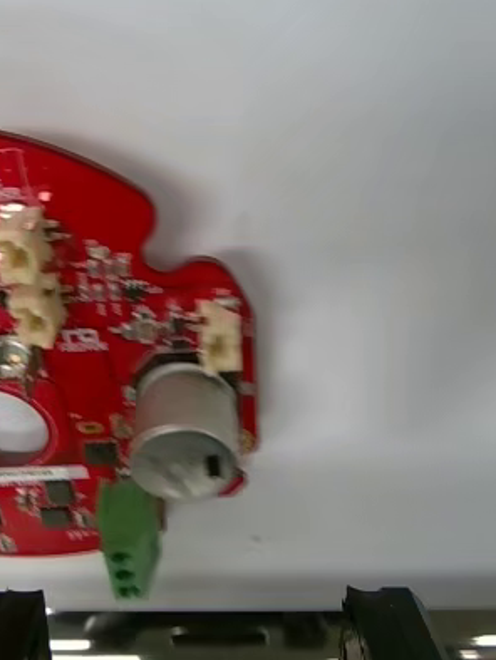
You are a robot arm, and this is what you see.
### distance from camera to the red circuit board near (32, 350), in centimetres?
Depth: 10.1 centimetres.

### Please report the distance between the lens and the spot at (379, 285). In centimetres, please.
11.3 centimetres.

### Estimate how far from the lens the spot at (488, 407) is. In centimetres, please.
Close to 12.5 centimetres.

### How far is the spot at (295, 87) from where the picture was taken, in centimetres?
About 9.8 centimetres from the camera.

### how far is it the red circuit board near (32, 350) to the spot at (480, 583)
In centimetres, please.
Around 10.7 centimetres, point to point.

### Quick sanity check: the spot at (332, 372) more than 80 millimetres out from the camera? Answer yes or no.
yes

